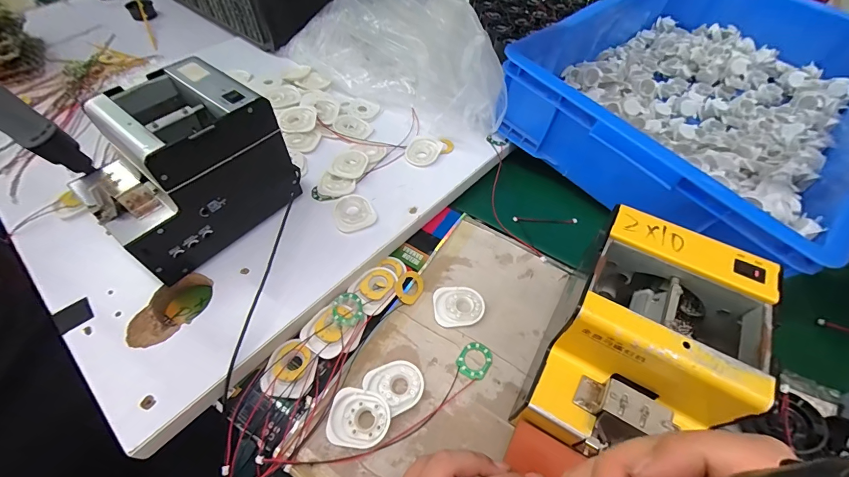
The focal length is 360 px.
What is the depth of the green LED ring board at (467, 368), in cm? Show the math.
Edges: (483, 344), (464, 376)
Physical size ≈ 3.9 cm
Size in the image = √((483 - 464)² + (376 - 344)²) = 37 px
Distance from the camera = focal length · physical size / size in the image = 360 · 3.9 / 37 = 37.9 cm
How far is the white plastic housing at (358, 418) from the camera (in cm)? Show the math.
Edges: (327, 419), (391, 419)
Physical size ≈ 6.0 cm
Size in the image = 391 - 327 = 64 px
Distance from the camera = focal length · physical size / size in the image = 360 · 6.0 / 64 = 33.8 cm
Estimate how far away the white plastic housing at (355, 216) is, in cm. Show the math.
Edges: (333, 213), (376, 213)
Physical size ≈ 5.6 cm
Size in the image = 376 - 333 = 43 px
Distance from the camera = focal length · physical size / size in the image = 360 · 5.6 / 43 = 46.9 cm
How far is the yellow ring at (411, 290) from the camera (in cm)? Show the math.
Edges: (409, 271), (409, 305)
Physical size ≈ 4.1 cm
Size in the image = 305 - 271 = 34 px
Distance from the camera = focal length · physical size / size in the image = 360 · 4.1 / 34 = 43.4 cm
